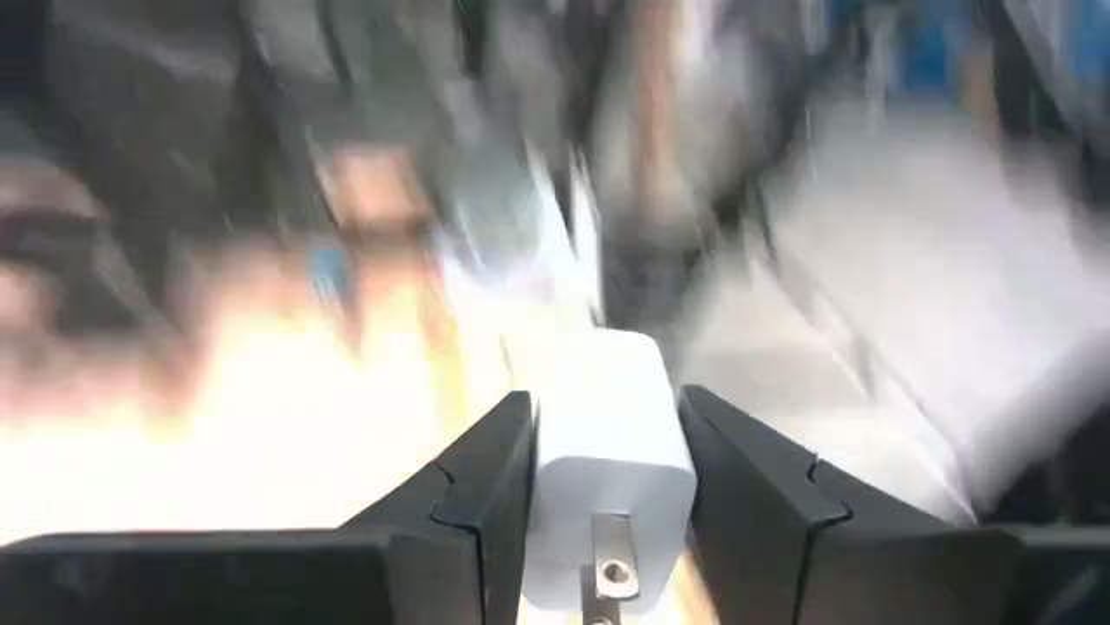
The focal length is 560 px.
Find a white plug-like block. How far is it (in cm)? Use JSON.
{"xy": [614, 467], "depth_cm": 8.6}
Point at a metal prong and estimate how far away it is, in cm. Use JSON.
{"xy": [614, 552], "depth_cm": 8.4}
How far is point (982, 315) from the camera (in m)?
0.791
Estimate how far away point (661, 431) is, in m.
0.093
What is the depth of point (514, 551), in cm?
8.0
